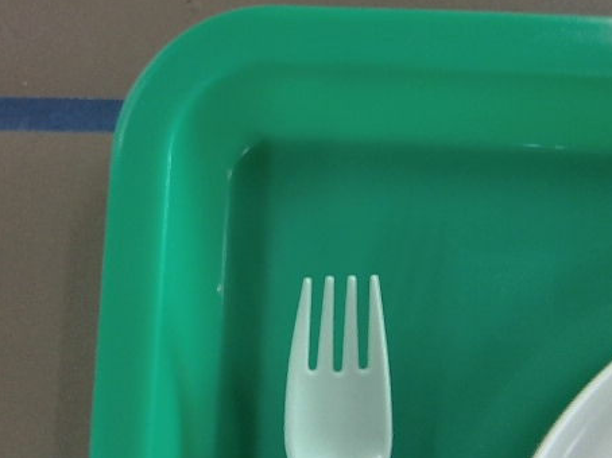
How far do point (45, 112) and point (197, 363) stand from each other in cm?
9.3

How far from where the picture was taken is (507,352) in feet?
0.56

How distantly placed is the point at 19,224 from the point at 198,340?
74 mm

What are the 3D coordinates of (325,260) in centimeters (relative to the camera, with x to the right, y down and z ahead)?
(0.5, 0.9, 17.2)

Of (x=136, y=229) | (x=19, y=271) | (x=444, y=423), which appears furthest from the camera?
(x=19, y=271)

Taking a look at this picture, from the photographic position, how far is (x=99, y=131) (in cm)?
18.9

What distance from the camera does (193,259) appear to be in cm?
15.5

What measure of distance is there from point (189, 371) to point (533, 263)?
9.6 centimetres

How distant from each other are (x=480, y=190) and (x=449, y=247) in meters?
0.02

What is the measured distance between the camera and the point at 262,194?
0.17 m

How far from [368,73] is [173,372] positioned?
8.3cm

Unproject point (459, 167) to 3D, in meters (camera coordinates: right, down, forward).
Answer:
(0.042, -0.017, 0.174)

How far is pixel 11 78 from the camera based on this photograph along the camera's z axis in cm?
19.4

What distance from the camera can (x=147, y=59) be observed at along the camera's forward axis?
0.634 feet

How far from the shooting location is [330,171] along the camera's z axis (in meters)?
0.17

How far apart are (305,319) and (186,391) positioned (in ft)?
0.12

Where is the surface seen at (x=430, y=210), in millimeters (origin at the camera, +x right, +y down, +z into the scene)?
(34, -5, 173)

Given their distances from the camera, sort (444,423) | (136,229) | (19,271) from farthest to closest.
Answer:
(19,271)
(444,423)
(136,229)

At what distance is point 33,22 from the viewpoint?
19.6cm

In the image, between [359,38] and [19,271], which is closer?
[359,38]

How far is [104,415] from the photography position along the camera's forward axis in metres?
0.14

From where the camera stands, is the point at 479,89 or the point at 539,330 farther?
the point at 539,330
